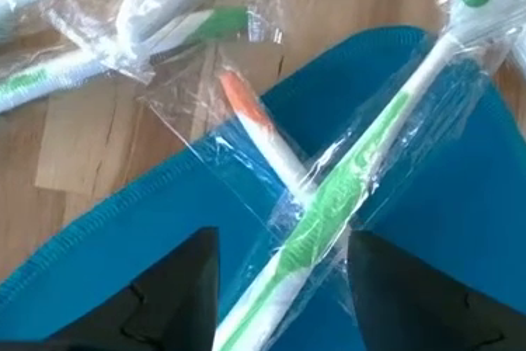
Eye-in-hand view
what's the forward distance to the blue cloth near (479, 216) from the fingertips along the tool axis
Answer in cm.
3.4
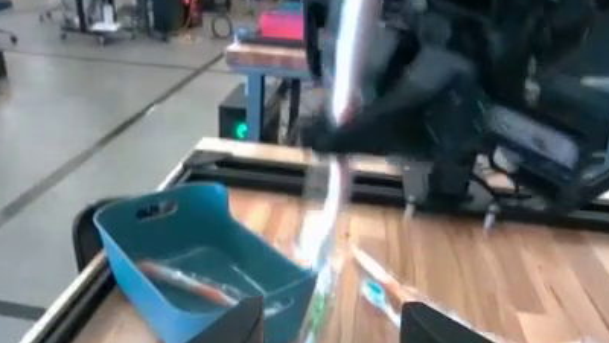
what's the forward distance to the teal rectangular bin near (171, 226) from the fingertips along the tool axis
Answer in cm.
40.6
